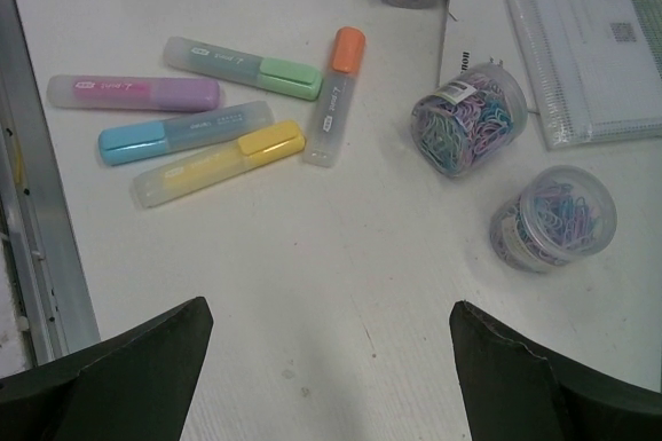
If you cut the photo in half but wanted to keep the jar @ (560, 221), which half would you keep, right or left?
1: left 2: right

2

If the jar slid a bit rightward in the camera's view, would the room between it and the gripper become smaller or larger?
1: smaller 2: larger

2

